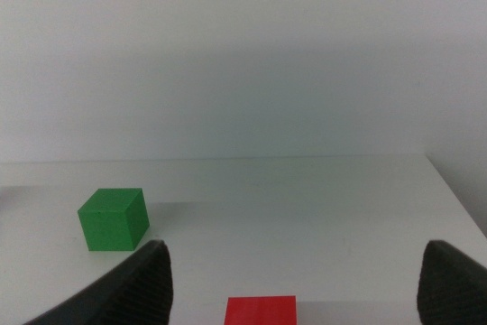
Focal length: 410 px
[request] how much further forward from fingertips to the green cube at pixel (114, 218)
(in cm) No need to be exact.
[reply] 28
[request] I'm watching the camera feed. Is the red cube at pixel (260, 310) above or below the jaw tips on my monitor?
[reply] below
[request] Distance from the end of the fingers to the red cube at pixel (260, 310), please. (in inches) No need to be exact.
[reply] 7
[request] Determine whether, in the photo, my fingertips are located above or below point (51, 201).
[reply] below
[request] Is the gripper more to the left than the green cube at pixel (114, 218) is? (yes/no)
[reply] no
